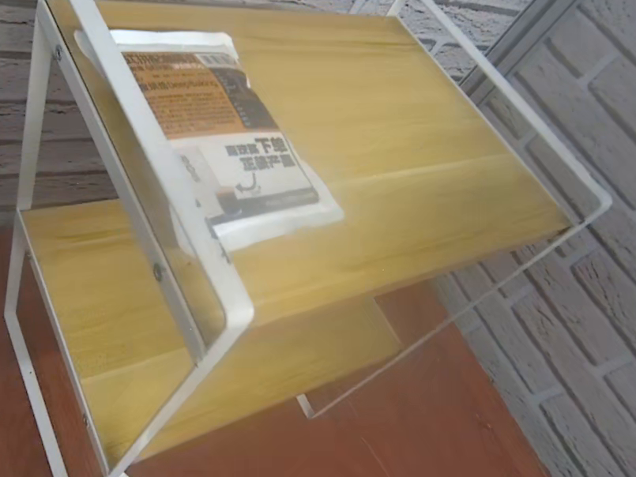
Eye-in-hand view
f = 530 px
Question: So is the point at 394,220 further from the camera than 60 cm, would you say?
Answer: No

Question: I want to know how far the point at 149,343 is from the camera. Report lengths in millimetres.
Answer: Approximately 369 mm.

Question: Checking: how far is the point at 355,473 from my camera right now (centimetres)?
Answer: Roughly 60.2 cm from the viewpoint.

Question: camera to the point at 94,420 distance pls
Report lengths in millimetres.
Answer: Somewhere near 317 mm.

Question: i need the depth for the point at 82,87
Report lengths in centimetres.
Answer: Somewhere near 23.9 cm.

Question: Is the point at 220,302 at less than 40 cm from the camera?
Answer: Yes

